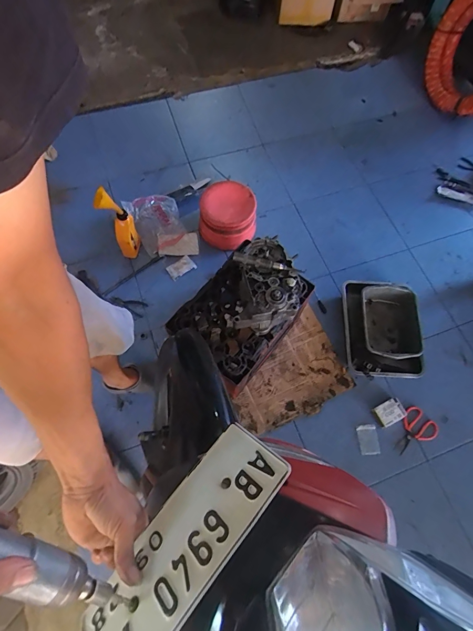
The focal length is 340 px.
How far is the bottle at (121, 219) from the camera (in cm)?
134.2
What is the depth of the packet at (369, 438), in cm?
124.3
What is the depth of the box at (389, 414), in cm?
125.3
